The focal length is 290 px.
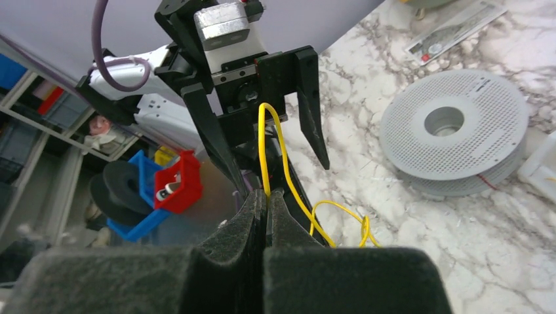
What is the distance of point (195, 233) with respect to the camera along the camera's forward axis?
0.75m

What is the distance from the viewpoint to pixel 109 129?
7.412ft

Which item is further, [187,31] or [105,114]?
[105,114]

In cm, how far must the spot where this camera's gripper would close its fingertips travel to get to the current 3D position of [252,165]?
46.0

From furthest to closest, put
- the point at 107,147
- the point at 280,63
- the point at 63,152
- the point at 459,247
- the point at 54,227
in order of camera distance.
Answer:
the point at 63,152, the point at 107,147, the point at 54,227, the point at 459,247, the point at 280,63

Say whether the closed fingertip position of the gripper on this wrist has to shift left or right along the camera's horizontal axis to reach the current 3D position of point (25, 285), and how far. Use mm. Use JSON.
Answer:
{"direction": "left", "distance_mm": 23}

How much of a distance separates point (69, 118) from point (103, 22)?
178.5 cm

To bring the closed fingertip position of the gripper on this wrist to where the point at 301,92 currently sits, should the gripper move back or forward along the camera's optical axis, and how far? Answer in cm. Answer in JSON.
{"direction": "forward", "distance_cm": 14.9}

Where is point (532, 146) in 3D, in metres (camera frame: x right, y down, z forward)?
(0.369, -0.018, 0.410)

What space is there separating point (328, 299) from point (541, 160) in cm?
45.7

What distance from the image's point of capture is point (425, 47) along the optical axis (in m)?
0.60

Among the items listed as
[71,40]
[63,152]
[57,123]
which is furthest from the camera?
[63,152]

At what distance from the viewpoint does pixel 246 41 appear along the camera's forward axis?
0.887 ft

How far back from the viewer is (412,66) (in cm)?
59.9

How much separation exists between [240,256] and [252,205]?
0.177ft

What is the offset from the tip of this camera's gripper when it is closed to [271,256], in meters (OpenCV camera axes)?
(0.004, -0.007, -0.115)

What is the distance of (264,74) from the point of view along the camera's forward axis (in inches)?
11.21

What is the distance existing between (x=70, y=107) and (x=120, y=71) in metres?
1.98

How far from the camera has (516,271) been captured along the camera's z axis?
14.08 inches

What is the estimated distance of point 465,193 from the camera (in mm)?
430

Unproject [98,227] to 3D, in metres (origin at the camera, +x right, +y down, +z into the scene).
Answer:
(-1.534, 0.586, 2.380)

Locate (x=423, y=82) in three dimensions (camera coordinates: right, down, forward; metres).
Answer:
(0.249, -0.132, 0.487)

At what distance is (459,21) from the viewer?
57.8 centimetres

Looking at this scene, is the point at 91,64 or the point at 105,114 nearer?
the point at 105,114

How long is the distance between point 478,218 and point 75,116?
244.3cm

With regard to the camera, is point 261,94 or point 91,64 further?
point 91,64

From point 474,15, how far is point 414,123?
1.006 feet
